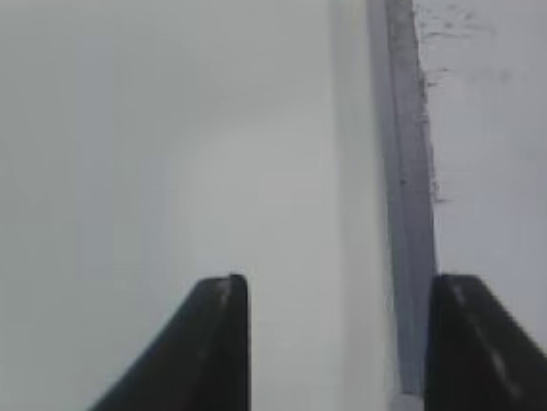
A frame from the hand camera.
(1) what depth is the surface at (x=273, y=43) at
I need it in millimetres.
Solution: 374 millimetres
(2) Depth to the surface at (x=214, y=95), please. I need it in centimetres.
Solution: 36.7 centimetres
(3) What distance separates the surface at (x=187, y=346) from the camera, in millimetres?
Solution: 99 millimetres
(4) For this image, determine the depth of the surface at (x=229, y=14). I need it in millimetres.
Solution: 379 millimetres
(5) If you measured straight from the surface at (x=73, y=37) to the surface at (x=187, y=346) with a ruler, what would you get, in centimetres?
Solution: 29.8 centimetres
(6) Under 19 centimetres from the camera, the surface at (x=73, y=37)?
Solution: no
